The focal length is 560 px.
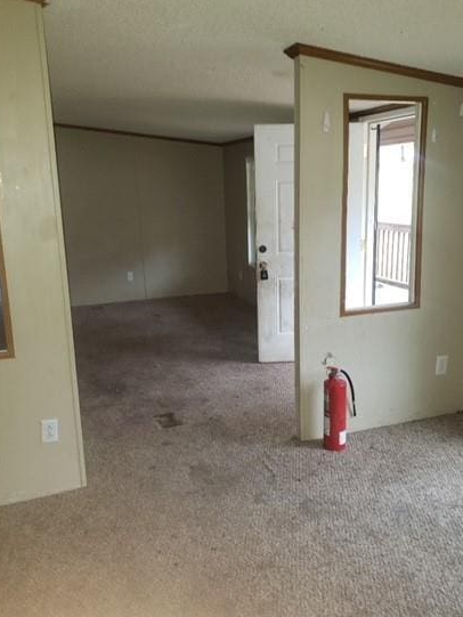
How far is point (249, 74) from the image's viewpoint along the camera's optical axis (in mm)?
3620

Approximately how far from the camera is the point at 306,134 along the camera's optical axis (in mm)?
3013

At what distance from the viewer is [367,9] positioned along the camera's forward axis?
90.6 inches

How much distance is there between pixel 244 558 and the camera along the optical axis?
231cm

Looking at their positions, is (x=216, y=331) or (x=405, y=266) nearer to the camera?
(x=216, y=331)

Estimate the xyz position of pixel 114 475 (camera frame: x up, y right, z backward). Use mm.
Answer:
(-903, -633, -3038)

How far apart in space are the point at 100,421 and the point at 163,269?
4212mm

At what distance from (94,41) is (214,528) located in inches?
99.3

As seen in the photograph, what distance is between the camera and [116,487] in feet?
9.55

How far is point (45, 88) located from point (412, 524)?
2564mm

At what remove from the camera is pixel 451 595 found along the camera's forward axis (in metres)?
2.06

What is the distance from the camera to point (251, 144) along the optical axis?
6638 mm

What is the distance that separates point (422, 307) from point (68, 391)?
2.16 m

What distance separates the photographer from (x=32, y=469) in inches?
111

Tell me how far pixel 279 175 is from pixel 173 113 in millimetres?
1408

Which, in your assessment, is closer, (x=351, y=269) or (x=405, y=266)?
(x=351, y=269)

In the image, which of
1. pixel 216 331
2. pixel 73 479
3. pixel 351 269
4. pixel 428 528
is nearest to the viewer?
pixel 428 528

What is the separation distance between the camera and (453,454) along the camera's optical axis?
3137mm

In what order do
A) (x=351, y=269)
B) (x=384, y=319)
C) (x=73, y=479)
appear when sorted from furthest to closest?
(x=351, y=269)
(x=384, y=319)
(x=73, y=479)

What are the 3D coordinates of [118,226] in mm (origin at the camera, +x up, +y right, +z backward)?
(1072, -1484, -7433)

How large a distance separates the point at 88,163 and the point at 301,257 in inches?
190

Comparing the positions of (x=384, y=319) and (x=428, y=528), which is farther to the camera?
(x=384, y=319)

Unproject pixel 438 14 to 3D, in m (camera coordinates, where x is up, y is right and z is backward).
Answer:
(1.19, 0.84, -2.29)
